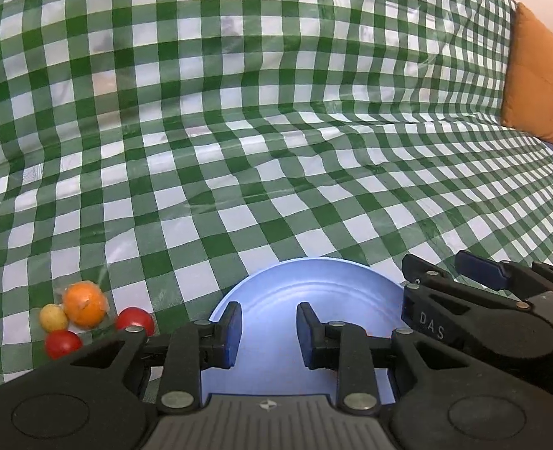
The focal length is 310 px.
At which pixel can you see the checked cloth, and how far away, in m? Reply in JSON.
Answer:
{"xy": [279, 143], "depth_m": 0.412}

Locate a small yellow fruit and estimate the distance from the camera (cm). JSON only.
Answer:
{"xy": [54, 318], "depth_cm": 19.8}

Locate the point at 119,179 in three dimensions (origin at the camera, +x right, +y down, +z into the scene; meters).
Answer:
(-0.187, -0.056, 0.333)

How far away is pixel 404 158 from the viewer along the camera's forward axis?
46.0 cm

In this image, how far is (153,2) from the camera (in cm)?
30.3

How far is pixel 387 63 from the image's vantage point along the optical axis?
506 millimetres

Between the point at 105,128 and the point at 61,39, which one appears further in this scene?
the point at 105,128

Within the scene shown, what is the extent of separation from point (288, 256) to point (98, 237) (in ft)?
0.631

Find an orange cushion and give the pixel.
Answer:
(537,80)

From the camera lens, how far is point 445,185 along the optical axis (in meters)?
0.429

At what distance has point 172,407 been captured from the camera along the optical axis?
2.16 inches

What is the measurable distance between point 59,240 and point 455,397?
33.8cm

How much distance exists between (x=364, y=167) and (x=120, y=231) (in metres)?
0.324

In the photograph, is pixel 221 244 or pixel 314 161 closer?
pixel 221 244

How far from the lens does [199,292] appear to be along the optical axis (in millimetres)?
256

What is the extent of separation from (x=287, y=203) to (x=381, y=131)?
0.244m

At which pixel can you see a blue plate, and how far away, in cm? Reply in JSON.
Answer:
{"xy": [320, 285], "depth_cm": 26.8}

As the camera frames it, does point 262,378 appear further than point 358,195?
No

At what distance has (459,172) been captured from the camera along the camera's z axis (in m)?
0.473

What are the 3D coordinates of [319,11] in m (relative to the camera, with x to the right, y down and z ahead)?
(0.069, -0.339, 0.404)

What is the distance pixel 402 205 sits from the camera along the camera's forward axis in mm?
367
